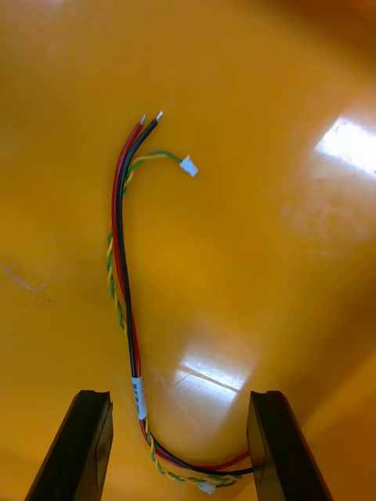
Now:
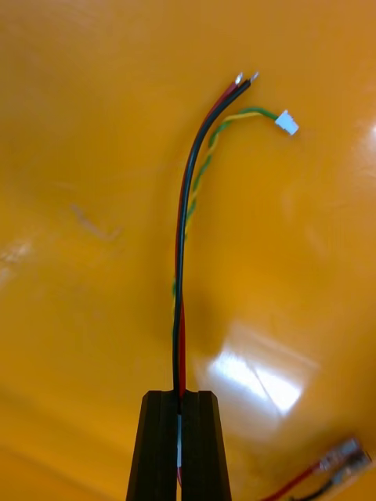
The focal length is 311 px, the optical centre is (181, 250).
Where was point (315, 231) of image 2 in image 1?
[203, 278]
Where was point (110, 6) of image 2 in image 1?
[20, 109]
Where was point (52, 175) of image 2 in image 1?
out of view
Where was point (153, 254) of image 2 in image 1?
[74, 300]
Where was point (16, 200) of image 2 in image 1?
out of view
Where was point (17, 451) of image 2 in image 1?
out of view
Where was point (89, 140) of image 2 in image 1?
[11, 210]
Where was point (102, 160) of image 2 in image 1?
[23, 226]
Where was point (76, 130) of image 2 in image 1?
out of view
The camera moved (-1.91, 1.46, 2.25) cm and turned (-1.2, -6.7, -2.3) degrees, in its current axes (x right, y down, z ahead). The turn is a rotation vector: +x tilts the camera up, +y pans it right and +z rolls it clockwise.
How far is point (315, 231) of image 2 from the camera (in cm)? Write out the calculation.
Match in image 1: (203, 278)
Lens distortion: small
Without the rotation = (203, 278) rotated by (1.2, 6.7, 2.3) degrees = (239, 273)
Disparity in x = 239 - 315 = -76 px
Pixels from centre = 239 - 181 = 58 px
Depth = (focal length · move right - pixels from centre · move ahead) / disparity = (311 · (-1.91) - 58 · 2.25) / (-76) = (-594.01 - 130.5) / (-76) = -724.51 / (-76) = 9.5 cm
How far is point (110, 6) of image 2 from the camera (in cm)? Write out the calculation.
Match in image 1: (20, 109)
Lens distortion: too large to triangulate
Estimated depth ≈ 8.0 cm
